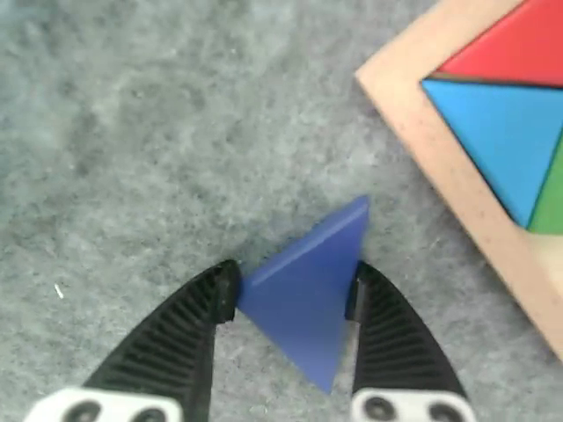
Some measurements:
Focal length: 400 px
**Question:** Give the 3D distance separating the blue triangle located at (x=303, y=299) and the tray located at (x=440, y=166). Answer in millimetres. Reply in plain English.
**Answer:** The direct distance between the blue triangle located at (x=303, y=299) and the tray located at (x=440, y=166) works out to 52 mm.

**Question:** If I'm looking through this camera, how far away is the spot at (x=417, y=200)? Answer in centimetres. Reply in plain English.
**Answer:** Seen from the camera, the spot at (x=417, y=200) lies at a depth of 11.3 cm.

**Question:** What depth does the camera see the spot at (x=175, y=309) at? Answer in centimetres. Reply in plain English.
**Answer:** From the viewpoint of this photo, the spot at (x=175, y=309) is 10.0 cm away.

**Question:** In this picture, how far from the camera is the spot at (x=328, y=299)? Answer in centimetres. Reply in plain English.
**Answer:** The range from the camera to the spot at (x=328, y=299) is 11.5 cm.

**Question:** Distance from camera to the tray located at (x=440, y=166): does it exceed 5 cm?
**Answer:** yep

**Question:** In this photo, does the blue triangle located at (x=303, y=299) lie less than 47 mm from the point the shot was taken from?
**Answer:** nope

